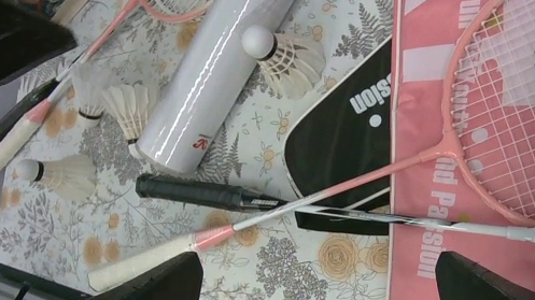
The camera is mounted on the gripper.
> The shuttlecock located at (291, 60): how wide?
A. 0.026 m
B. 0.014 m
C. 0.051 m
C
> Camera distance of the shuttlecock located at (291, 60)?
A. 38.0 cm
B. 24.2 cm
A
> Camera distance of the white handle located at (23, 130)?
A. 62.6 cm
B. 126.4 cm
A
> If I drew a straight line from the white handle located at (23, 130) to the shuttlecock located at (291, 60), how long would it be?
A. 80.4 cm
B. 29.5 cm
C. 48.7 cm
C
